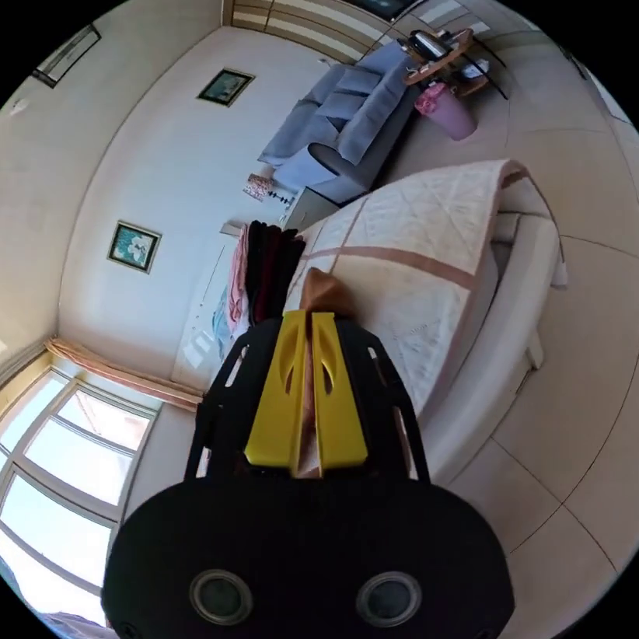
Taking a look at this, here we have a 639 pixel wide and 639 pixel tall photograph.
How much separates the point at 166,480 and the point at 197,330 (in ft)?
5.431

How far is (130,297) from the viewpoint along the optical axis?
2.027 meters

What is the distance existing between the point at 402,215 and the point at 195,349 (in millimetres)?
2743

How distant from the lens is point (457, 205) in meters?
0.152

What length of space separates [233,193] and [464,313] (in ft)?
8.461

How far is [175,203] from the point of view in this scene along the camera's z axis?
1.927 metres

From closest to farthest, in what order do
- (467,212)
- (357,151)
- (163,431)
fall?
(467,212) → (357,151) → (163,431)

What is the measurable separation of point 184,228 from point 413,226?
2.599 metres

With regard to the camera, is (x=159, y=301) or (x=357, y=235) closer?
(x=357, y=235)

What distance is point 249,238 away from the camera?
21.58 inches

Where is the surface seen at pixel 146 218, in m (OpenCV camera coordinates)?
(-1.934, -1.200, 1.871)

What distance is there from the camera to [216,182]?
198.6cm

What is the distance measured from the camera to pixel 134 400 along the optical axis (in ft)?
6.888

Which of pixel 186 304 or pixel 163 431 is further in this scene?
pixel 186 304

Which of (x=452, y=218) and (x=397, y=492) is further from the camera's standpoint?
(x=452, y=218)

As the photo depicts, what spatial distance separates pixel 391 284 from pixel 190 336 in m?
2.702

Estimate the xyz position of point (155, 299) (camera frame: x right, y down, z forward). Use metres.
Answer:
(-1.915, -0.277, 2.135)

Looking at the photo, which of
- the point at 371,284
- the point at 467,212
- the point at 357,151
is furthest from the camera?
the point at 357,151

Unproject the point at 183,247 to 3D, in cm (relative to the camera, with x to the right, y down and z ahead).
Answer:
(-150.0, -83.2, 208.6)

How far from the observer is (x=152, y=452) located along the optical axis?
58.23 inches

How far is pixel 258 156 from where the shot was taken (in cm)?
200.5

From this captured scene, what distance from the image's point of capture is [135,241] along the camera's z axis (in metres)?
1.894

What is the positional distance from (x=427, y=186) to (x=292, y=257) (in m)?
0.422
